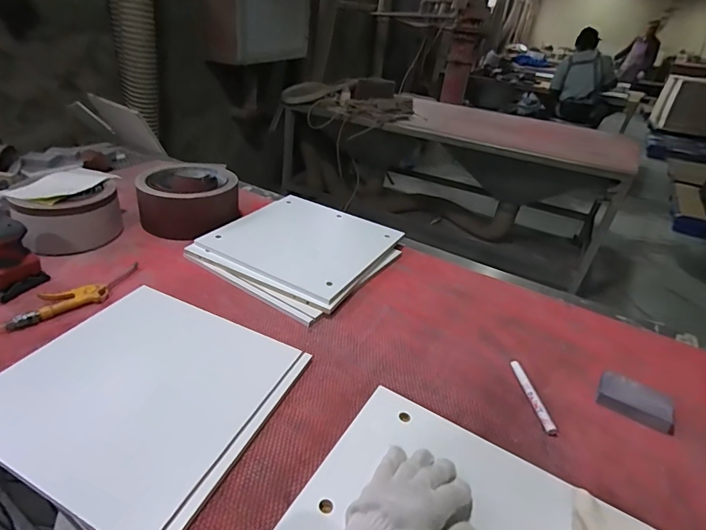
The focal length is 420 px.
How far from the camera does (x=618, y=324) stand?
0.938 metres

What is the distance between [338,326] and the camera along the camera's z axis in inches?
32.38

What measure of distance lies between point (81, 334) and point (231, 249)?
390 millimetres

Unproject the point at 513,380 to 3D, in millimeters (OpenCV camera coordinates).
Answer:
(269, 196, 748)

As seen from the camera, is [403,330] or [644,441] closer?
[644,441]

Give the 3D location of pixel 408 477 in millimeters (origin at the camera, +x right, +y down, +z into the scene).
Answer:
(55, 220, 447)

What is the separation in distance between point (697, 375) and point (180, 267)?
103.0cm

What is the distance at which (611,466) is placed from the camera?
0.635 meters

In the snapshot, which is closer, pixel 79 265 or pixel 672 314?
pixel 79 265

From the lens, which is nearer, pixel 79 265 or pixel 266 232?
pixel 79 265

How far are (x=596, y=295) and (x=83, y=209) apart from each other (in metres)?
2.623

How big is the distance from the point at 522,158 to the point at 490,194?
27.2 centimetres

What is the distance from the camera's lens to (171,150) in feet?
8.352

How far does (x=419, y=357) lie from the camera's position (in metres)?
0.776

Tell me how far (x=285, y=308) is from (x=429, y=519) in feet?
1.717

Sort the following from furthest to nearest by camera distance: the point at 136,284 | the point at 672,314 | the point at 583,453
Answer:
1. the point at 672,314
2. the point at 136,284
3. the point at 583,453

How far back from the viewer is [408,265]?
3.442ft

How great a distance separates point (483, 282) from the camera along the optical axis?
1.043m

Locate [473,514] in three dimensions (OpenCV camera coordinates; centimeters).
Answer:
(12.5, 26.3, 46.0)

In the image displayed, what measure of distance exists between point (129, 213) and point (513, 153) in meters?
2.154

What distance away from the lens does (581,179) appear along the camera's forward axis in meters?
2.562

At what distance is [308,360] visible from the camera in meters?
0.725

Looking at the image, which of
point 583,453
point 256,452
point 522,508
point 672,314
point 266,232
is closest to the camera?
point 522,508
